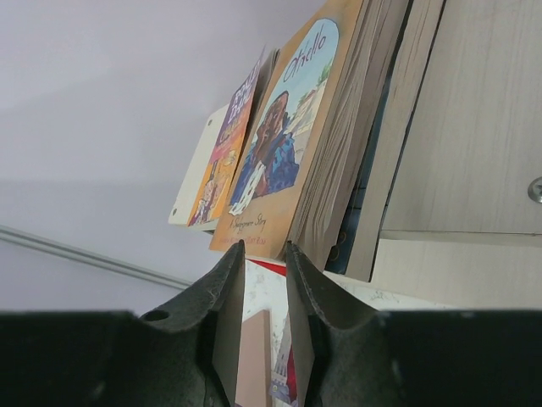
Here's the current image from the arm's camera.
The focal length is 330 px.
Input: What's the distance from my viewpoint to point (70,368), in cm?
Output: That's 3.1cm.
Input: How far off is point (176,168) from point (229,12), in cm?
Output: Straight line: 33.6cm.
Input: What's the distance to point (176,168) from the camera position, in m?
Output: Approximately 0.679m.
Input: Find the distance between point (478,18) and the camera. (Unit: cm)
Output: 18.5cm from the camera.
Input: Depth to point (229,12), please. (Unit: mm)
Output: I'd estimate 430mm.
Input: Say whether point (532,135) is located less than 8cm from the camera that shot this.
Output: no
